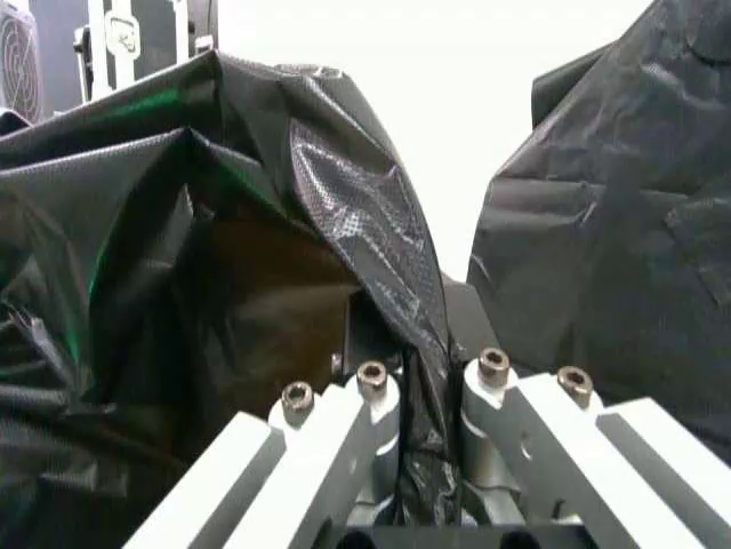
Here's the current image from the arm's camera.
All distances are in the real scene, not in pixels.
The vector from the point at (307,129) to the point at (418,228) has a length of 41 millimeters.
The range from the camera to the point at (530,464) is 76 millimeters.
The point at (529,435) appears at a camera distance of 76 millimeters.
